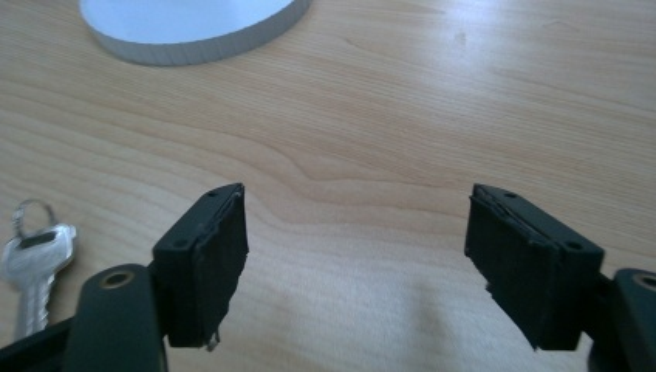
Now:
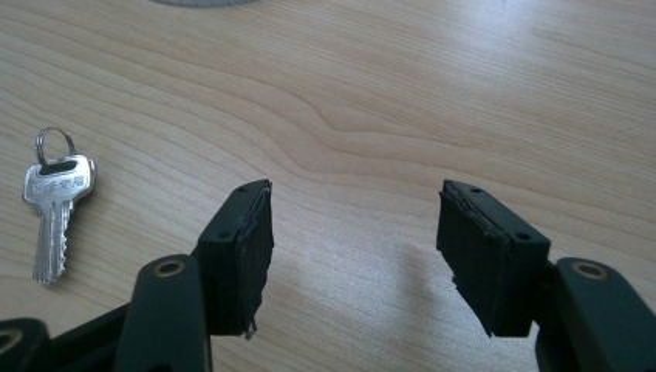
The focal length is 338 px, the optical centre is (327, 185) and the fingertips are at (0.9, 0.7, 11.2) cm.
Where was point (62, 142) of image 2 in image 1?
[43, 214]
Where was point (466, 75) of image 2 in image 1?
[434, 116]
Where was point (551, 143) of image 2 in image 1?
[519, 177]
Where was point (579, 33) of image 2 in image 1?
[535, 69]
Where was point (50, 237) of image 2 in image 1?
[29, 316]
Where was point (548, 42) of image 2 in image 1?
[507, 80]
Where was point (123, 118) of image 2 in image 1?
[103, 182]
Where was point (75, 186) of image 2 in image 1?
[55, 257]
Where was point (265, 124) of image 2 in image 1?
[244, 179]
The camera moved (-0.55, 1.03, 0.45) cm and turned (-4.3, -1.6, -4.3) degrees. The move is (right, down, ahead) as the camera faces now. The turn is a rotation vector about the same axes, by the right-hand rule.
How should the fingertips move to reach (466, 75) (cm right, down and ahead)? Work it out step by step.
Match in image 1: (434, 116)
Lens distortion: small
With the camera's turn undone = (434, 116) rotated by (4.3, 1.6, 4.3) degrees = (452, 97)
Parallax in y = 97 - 75 = 22 px
Pixels from centre = 97 - 185 = -88 px
Depth = (focal length * move down - pixels from centre * move ahead) / parallax = (338 * 1.03 - (-88) * 0.45) / 22 = (348.14 - (-39.6)) / 22 = 387.74 / 22 = 17.6 cm
Right of the camera = (x - centre x) * depth / focal length = (466 - 327) * 17.6 / 338 = 7.2 cm
Down from the camera = (y - centre y) * depth / focal length = (75 - 185) * 17.6 / 338 = -5.7 cm
From the fingertips = (right, down, depth) - fingertips = (7.2, -5.7, 17.6) - (0.9, 0.7, 11.2) = (6.3, -6.4, 6.4) cm
Between the fingers? no
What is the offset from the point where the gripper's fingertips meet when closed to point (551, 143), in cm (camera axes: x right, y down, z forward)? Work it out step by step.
Match in image 1: (519, 177)
Lens distortion: small
With the camera's turn undone = (519, 177) rotated by (4.3, 1.6, 4.3) degrees = (533, 166)
Parallax in y = 166 - 143 = 23 px
Pixels from centre = 166 - 185 = -19 px
Depth = (focal length * move down - pixels from centre * move ahead) / parallax = (338 * 1.03 - (-19) * 0.45) / 23 = (348.14 - (-8.55)) / 23 = 356.69 / 23 = 15.5 cm
Right of the camera = (x - centre x) * depth / focal length = (551 - 327) * 15.5 / 338 = 10.3 cm
Down from the camera = (y - centre y) * depth / focal length = (143 - 185) * 15.5 / 338 = -1.9 cm
From the fingertips = (right, down, depth) - fingertips = (10.3, -1.9, 15.5) - (0.9, 0.7, 11.2) = (9.4, -2.6, 4.3) cm
Between the fingers? no
